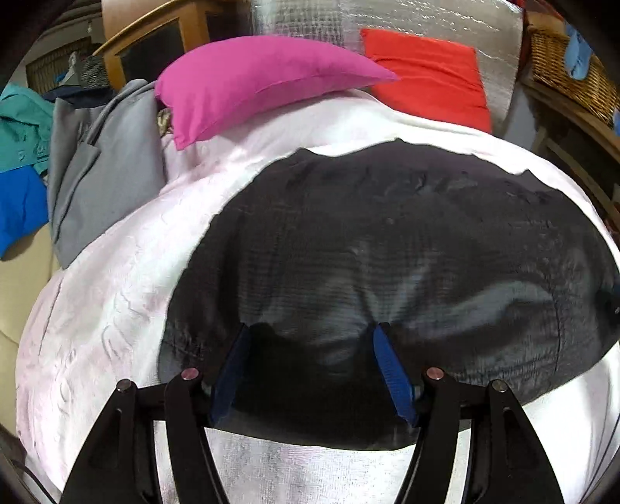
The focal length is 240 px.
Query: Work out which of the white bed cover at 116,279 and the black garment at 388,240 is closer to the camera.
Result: It looks like the black garment is nearer.
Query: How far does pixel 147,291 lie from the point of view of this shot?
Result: It's roughly 183 millimeters from the lens.
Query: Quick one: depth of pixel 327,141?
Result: It's roughly 340 millimeters from the lens.
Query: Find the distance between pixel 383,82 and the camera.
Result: It's roughly 310 millimeters from the lens.
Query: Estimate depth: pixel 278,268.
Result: Maybe 128 millimeters.
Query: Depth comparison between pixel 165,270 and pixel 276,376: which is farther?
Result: Pixel 165,270 is the farther one.
